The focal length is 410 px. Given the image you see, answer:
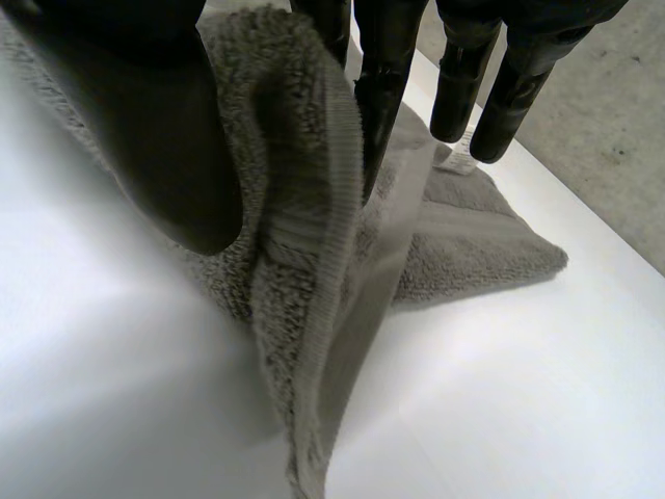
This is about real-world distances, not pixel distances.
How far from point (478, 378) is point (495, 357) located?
0.029 m

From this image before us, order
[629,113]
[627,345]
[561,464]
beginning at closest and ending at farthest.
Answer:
[561,464] → [627,345] → [629,113]

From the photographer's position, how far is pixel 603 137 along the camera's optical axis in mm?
561

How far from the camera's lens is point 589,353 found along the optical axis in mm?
340

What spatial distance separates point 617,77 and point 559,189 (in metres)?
0.160

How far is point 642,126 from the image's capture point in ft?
1.736

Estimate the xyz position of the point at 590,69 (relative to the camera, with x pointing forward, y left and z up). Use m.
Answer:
(0.557, -0.360, 0.243)

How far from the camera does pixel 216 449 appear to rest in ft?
0.586

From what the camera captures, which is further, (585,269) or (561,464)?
(585,269)

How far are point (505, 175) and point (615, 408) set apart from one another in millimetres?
297

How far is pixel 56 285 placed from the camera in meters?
0.198

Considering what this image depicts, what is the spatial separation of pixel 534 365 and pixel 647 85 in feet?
1.463

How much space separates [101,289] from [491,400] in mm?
238

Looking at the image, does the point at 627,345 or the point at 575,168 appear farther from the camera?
the point at 575,168

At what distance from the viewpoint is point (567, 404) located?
288mm

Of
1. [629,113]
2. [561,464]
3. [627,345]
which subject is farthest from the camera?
[629,113]

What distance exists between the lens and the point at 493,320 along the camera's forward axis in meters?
0.313

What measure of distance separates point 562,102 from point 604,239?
209 mm

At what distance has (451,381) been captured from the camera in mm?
258

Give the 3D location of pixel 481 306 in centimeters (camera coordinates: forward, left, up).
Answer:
(31.6, -11.8, -4.6)

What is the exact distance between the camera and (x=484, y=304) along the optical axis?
1.047 feet

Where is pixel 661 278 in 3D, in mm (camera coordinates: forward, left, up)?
(530, -435, -42)
